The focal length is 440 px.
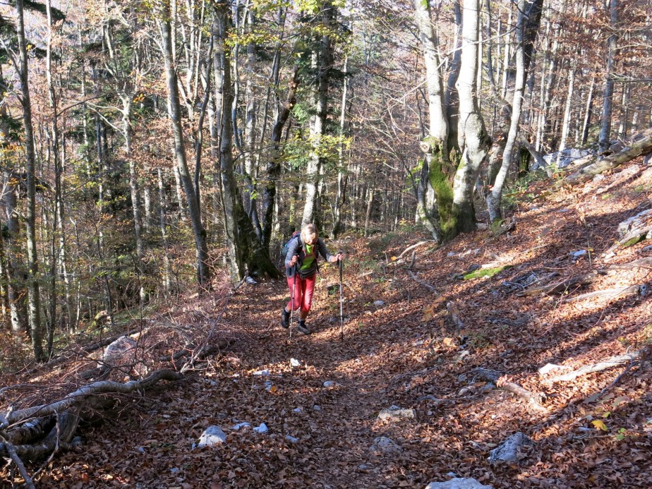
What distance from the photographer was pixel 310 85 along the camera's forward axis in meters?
16.3

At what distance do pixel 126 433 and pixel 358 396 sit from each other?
305 centimetres

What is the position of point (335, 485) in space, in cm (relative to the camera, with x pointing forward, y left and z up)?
(407, -9, -221)

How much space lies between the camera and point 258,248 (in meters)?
13.9

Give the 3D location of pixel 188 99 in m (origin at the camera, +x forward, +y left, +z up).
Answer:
(15.67, 4.83, 5.09)

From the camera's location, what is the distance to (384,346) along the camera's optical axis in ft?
25.7

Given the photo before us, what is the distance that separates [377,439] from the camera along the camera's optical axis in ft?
16.2

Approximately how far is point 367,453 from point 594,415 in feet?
7.44

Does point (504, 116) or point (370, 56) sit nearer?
point (504, 116)

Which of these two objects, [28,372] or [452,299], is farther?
[452,299]

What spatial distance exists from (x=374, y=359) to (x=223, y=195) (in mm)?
7172

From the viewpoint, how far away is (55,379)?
5.02m

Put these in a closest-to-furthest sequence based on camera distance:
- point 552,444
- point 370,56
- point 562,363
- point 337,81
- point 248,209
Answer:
1. point 552,444
2. point 562,363
3. point 248,209
4. point 337,81
5. point 370,56

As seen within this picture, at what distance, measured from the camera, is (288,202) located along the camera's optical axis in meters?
29.7

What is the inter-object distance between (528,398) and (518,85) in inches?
312

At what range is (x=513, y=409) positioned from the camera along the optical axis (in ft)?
16.3

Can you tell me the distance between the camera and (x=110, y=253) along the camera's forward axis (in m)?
22.9

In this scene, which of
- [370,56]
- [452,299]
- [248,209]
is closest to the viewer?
[452,299]

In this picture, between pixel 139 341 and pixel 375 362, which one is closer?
pixel 139 341

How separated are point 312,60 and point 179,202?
369 inches

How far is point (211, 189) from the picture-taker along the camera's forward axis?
65.6ft

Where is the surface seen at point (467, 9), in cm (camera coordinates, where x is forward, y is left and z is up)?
(1008, -321, 533)

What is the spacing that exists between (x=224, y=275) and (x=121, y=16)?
8514mm
